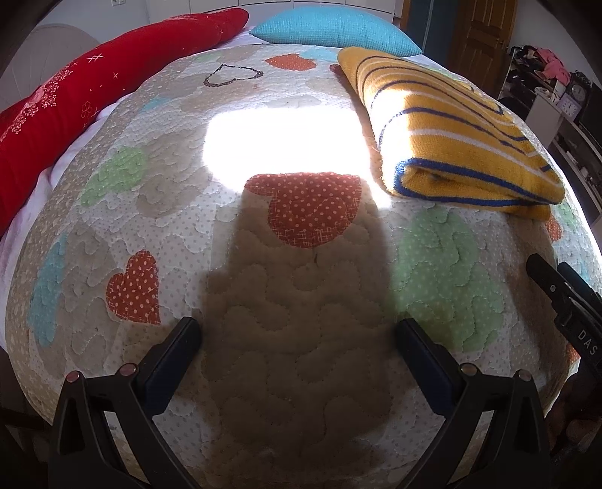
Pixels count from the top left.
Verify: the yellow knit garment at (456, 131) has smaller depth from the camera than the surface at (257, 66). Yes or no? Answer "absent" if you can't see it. Yes.
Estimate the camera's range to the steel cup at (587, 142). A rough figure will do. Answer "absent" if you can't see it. absent
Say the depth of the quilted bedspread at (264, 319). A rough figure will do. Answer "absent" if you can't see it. Approximately 106 mm.
